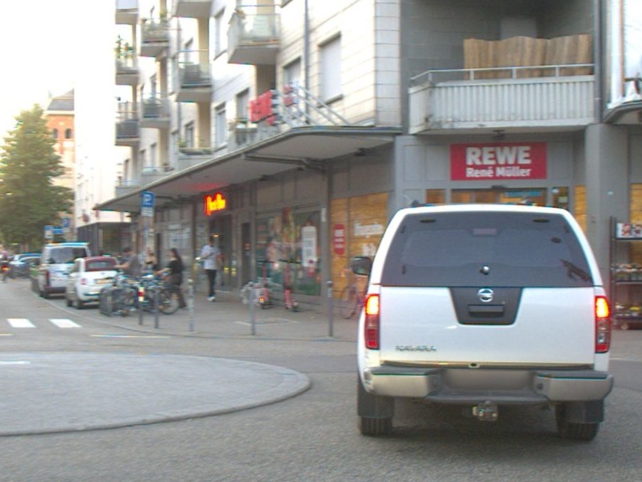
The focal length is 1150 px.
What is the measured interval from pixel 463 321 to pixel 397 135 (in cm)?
1476

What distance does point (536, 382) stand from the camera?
26.5 feet

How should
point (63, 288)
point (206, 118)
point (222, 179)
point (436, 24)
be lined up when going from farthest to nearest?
point (63, 288) → point (206, 118) → point (222, 179) → point (436, 24)

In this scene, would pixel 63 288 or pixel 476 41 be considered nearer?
pixel 476 41

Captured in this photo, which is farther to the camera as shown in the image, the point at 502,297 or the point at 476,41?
the point at 476,41

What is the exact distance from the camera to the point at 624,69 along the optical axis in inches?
835

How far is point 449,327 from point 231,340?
451 inches

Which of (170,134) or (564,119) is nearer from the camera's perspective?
(564,119)

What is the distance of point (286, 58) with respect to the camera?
28.6 metres

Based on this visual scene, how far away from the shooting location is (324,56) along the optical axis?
85.8ft

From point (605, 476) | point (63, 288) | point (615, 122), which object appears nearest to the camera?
point (605, 476)

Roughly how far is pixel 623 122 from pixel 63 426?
571 inches

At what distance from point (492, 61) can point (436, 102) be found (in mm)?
1233

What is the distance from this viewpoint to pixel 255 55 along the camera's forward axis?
1185 inches

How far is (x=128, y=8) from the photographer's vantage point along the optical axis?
5203 centimetres

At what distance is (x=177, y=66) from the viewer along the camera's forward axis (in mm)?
44331

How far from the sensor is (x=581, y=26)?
72.5 ft

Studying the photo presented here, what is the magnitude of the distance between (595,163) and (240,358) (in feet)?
29.9

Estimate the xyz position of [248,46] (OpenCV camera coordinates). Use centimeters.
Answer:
(-184, -469, 2919)

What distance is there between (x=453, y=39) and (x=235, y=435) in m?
15.3

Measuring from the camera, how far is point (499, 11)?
23.3m

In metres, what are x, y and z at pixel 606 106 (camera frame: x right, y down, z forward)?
(5.12, -2.30, 21.27)

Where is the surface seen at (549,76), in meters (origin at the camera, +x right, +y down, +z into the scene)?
(4.17, -2.88, 21.61)
